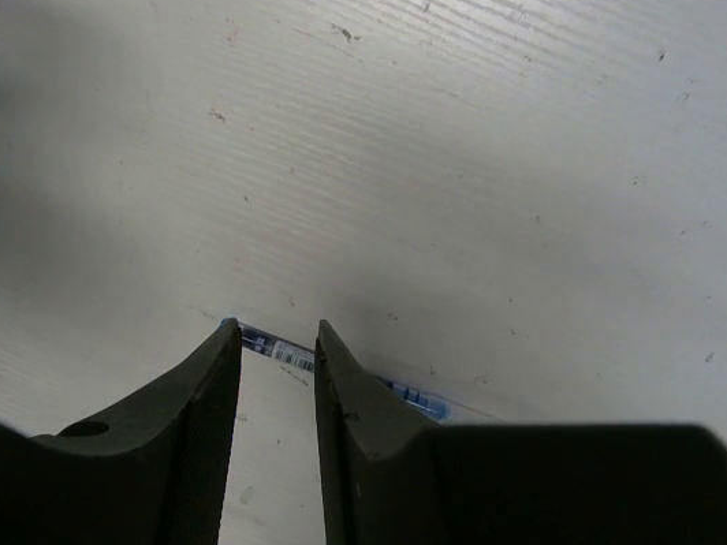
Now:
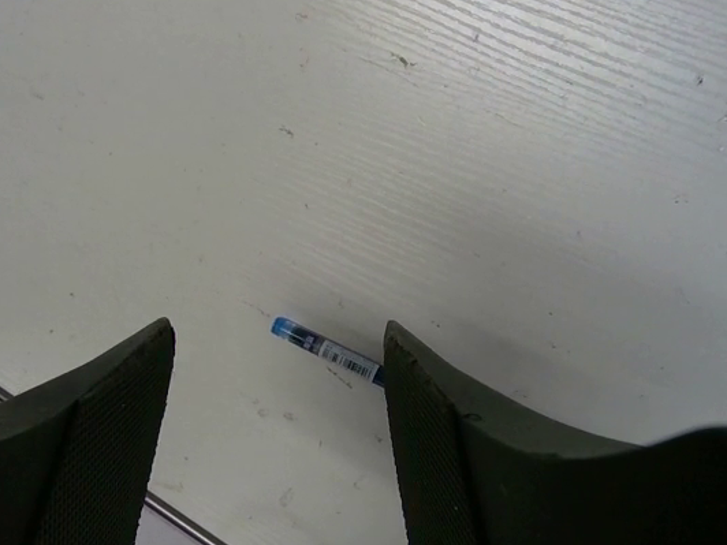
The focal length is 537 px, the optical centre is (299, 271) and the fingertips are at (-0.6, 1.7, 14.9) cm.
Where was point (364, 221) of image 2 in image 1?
[311, 214]
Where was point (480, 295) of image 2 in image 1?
[438, 285]
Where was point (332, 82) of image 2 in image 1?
[266, 58]
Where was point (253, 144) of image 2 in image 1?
[180, 130]
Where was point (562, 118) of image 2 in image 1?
[520, 97]
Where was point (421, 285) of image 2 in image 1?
[379, 278]
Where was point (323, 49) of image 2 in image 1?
[253, 20]
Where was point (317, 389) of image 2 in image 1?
[271, 390]
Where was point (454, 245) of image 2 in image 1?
[409, 235]
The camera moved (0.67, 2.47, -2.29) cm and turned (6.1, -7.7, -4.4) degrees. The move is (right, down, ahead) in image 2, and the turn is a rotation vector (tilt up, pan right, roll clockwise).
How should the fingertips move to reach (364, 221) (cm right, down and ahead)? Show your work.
Match in image 1: (311, 214)
Lens distortion: small
With the camera's turn undone = (311, 214) rotated by (-6.1, 7.7, 4.4) degrees = (386, 275)
Shift in y = 275 − 221 = 54 px
Pixels from centre = 275 − 271 = 4 px
Depth = (focal length × move down − pixels from centre × move ahead) / shift = (537 × 2.47 − 4 × (-2.29)) / 54 = (1326.39 − (-9.16)) / 54 = 1335.55 / 54 = 24.7 cm
Right of the camera = (x − centre x) × depth / focal length = (364 − 299) × 24.7 / 537 = 3.0 cm
Down from the camera = (y − centre y) × depth / focal length = (221 − 271) × 24.7 / 537 = -2.3 cm
Offset = (right, down, depth) − fingertips = (3.0, -2.3, 24.7) − (-0.6, 1.7, 14.9) = (3.6, -4.0, 9.8) cm
Would the fingertips close on that exact spot? no
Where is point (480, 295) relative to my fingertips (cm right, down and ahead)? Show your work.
Match in image 1: (438, 285)
Lens distortion: small
With the camera's turn undone = (438, 285) rotated by (-6.1, 7.7, 4.4) degrees = (516, 359)
Shift in y = 359 − 295 = 64 px
Pixels from centre = 359 − 271 = 88 px
Depth = (focal length × move down − pixels from centre × move ahead) / shift = (537 × 2.47 − 88 × (-2.29)) / 64 = (1326.39 − (-201.52)) / 64 = 1527.91 / 64 = 23.9 cm
Right of the camera = (x − centre x) × depth / focal length = (480 − 299) × 23.9 / 537 = 8.1 cm
Down from the camera = (y − centre y) × depth / focal length = (295 − 271) × 23.9 / 537 = 1.1 cm
Offset = (right, down, depth) − fingertips = (8.1, 1.1, 23.9) − (-0.6, 1.7, 14.9) = (8.7, -0.6, 9.0) cm
Would the fingertips close on that exact spot? no
